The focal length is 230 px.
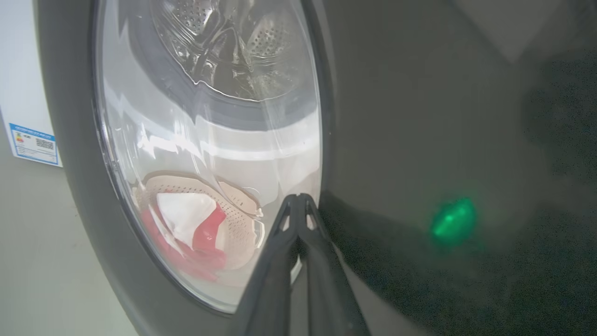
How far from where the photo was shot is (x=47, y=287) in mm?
394

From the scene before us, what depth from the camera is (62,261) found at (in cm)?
43.1

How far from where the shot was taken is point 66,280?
1.374 ft

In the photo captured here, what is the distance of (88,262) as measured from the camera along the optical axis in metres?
0.458

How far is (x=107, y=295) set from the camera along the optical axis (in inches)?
17.69

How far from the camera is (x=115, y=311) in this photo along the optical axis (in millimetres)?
441

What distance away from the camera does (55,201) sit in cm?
47.6

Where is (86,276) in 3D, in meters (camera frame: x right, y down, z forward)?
(-0.431, 0.232, 0.444)

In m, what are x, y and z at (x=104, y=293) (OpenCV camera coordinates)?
(-0.397, 0.268, 0.447)

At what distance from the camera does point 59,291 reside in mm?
403

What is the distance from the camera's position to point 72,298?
411 mm
